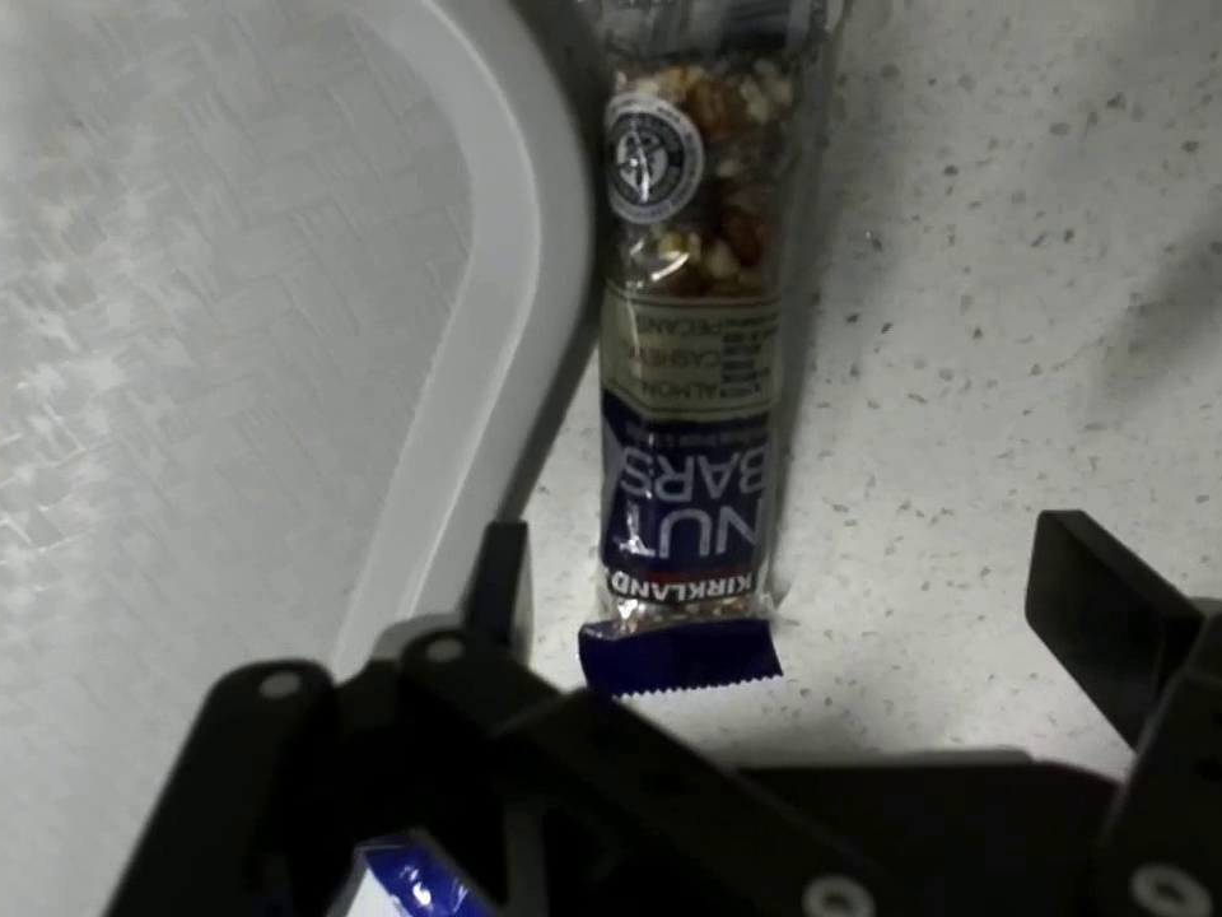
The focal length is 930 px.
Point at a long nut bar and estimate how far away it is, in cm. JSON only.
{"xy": [703, 252], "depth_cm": 15.6}
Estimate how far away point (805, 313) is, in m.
0.18
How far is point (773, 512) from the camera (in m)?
0.20
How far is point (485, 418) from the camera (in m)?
0.17
